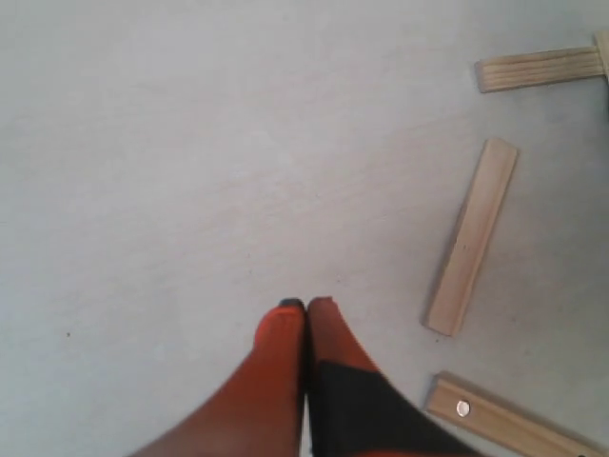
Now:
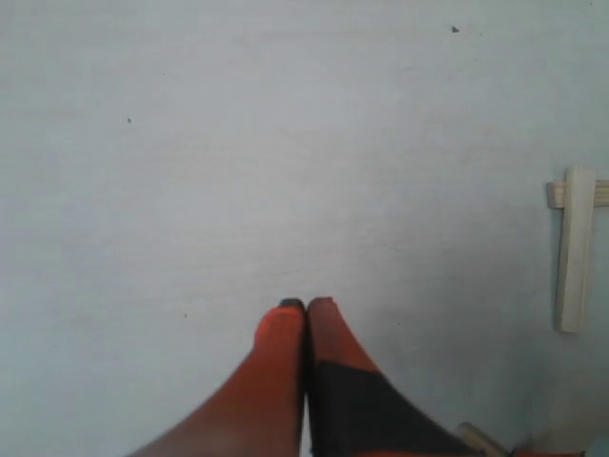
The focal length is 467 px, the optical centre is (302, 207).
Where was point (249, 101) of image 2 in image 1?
[100, 52]
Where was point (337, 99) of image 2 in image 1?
[214, 27]
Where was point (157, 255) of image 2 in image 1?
[21, 264]
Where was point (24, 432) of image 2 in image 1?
out of view
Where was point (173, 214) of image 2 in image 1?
[31, 210]
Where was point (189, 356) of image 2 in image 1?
[90, 373]
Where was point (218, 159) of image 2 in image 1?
[75, 131]
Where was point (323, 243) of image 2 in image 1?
[231, 203]
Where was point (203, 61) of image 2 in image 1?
[30, 15]
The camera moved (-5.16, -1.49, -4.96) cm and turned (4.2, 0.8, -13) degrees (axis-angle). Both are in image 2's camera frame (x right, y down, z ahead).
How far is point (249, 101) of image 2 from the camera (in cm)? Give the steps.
Same point in image 1: (100, 52)
Lens distortion: small
Corrected for the turn = (100, 52) rotated by (-4.2, -0.8, 13) degrees = (133, 47)
Disparity in x = 133 − 249 = -116 px
Pixels from centre = 133 − 302 = -169 px
Depth = (focal length × move right − pixels from centre × move ahead) / disparity = (467 × (-5.16) − (-169) × (-4.96)) / (-116) = (-2409.72 − 838.24) / (-116) = -3247.96 / (-116) = 28.0 cm
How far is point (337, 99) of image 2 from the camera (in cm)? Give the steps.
Same point in image 1: (214, 27)
Lens distortion: small
Corrected for the turn = (214, 27) rotated by (-4.2, -0.8, 13) degrees = (248, 49)
Disparity in x = 248 − 337 = -89 px
Pixels from centre = 248 − 302 = -54 px
Depth = (focal length × move right − pixels from centre × move ahead) / disparity = (467 × (-5.16) − (-54) × (-4.96)) / (-89) = (-2409.72 − 267.84) / (-89) = -2677.56 / (-89) = 30.1 cm
